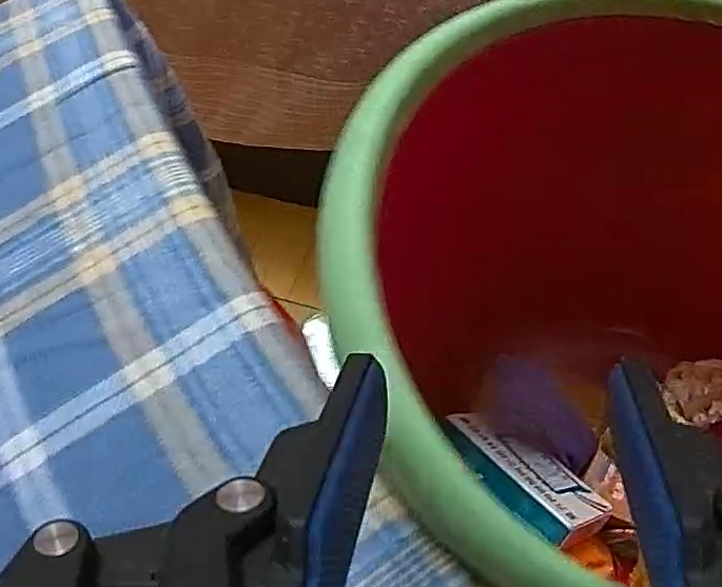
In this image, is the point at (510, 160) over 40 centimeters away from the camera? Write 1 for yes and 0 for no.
0
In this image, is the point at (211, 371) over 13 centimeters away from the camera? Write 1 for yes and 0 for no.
1
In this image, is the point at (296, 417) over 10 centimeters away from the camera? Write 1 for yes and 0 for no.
1
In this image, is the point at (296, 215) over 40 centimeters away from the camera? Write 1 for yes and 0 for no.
1
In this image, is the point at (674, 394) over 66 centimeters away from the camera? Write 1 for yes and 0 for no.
0
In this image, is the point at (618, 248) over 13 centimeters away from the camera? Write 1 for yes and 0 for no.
1
